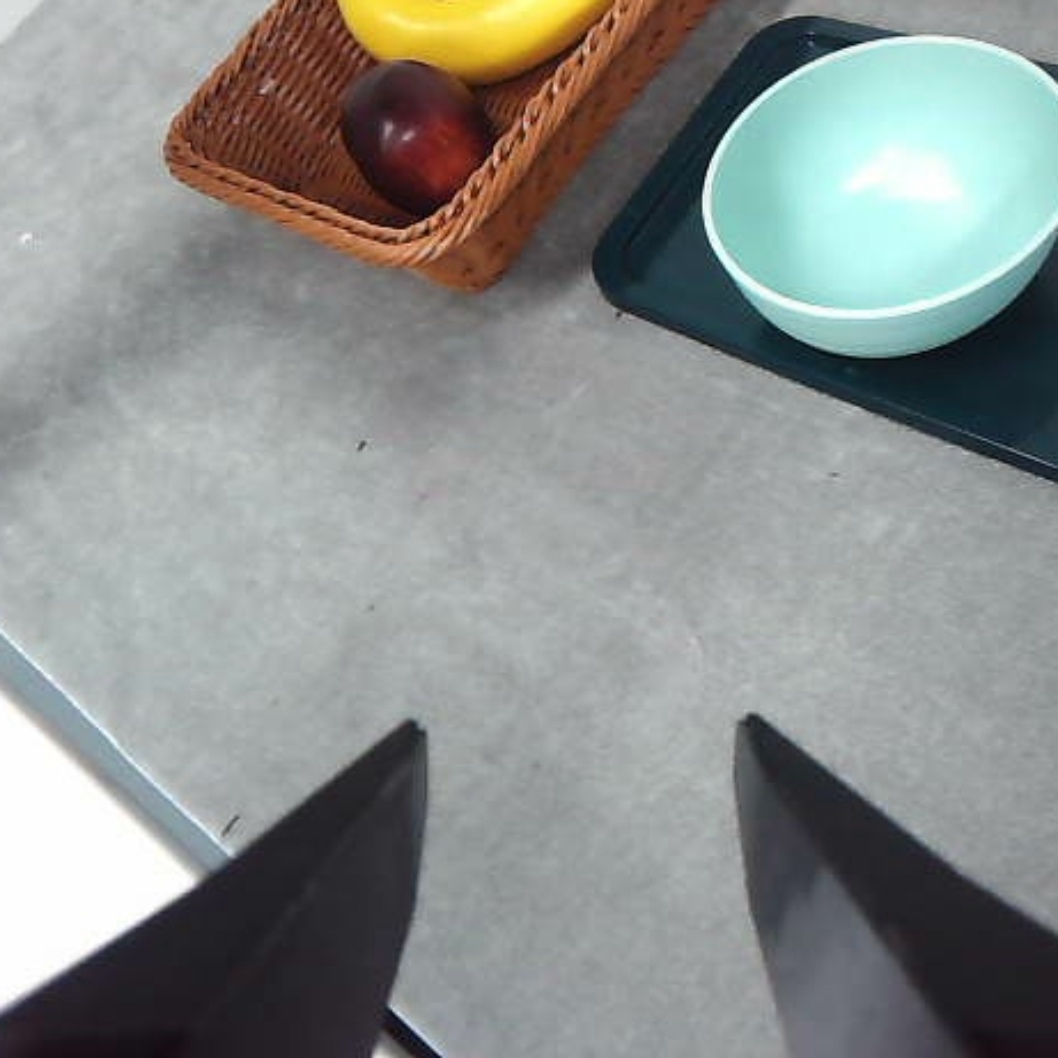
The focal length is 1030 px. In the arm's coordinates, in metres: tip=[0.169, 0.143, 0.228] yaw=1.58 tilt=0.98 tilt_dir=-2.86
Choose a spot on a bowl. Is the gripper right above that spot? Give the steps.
Bowl: at (896, 187)
Where the gripper would land: (845, 989)
Gap right in the picture ≈ 0.057 m
Gap up in the picture ≈ 0.273 m
Picture right, in the arm's axes = (cos(yaw), sin(yaw)) = (cos(1.58), sin(1.58)) = (-0.009, 1.000)
Picture up, in the arm's axes = (-sin(yaw), cos(yaw)) = (-1.000, -0.009)
Move = gap right × picture right + gap up × picture up = 0.057 × (-0.009, 1.000) + 0.273 × (-1.000, -0.009) = (-0.274, 0.055) m
Target = tip + move = (0.169, 0.143) + (-0.274, 0.055) = (-0.105, 0.198) m
Distance to move = √((-0.274)² + 0.055²) = 0.279 m
Lined up (within 0.02 m)? 0.279 ≥ 0.02, so no
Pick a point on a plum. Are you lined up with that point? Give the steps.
Plum: at (416, 138)
Where the gripper would land: (845, 989)
Gap right in the picture ≈ -0.126 m
Gap up in the picture ≈ 0.321 m
Picture right, in the arm's axes = (cos(yaw), sin(yaw)) = (cos(1.58), sin(1.58)) = (-0.009, 1.000)
Picture up, in the arm's axes = (-sin(yaw), cos(yaw)) = (-1.000, -0.009)
Move = gap right × picture right + gap up × picture up = -0.126 × (-0.009, 1.000) + 0.321 × (-1.000, -0.009) = (-0.320, -0.129) m
Target = tip + move = (0.169, 0.143) + (-0.320, -0.129) = (-0.151, 0.014) m
Distance to move = √((-0.320)² + (-0.129)²) = 0.345 m
Lined up (within 0.02 m)? 0.345 ≥ 0.02, so no
